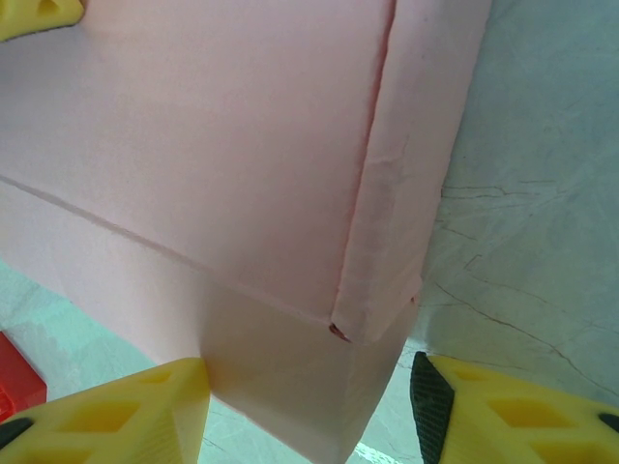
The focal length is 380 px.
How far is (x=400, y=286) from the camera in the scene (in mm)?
78

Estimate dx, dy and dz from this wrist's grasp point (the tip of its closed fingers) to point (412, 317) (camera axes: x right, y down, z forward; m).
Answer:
(0.025, -0.014, 0.002)

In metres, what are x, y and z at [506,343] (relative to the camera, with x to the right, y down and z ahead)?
(0.047, 0.026, 0.088)

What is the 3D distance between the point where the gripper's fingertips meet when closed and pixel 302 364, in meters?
0.017

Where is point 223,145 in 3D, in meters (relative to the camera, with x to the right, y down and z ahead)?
(-0.016, -0.018, 0.077)

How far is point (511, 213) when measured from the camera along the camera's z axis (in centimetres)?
8.2

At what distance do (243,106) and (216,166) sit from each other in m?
0.014

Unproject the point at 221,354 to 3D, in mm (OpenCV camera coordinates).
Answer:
(-20, 29, 91)

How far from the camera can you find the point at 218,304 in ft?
0.282

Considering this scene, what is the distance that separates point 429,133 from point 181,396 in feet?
0.229

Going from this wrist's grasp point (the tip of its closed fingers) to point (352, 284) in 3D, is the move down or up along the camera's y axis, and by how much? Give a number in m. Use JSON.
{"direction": "up", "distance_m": 0.026}

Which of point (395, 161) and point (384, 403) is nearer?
point (395, 161)

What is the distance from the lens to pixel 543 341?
8.4 cm

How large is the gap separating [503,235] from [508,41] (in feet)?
0.131

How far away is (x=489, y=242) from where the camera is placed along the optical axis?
85 millimetres

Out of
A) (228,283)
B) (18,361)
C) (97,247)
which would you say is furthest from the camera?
(18,361)

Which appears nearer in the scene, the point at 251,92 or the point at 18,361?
the point at 251,92

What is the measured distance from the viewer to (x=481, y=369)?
0.079 meters

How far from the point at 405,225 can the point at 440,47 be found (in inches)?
1.19

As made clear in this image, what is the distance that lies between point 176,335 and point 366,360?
52 mm

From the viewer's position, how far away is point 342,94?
0.205ft

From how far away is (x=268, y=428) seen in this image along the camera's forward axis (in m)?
0.092

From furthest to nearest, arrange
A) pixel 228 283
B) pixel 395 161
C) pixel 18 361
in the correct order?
pixel 18 361
pixel 228 283
pixel 395 161

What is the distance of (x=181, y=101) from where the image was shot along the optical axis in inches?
3.21

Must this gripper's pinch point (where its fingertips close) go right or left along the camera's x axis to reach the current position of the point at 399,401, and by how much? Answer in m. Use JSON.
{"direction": "right", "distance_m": 0.025}

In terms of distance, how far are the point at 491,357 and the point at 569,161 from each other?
0.047 meters

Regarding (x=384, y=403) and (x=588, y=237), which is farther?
(x=384, y=403)
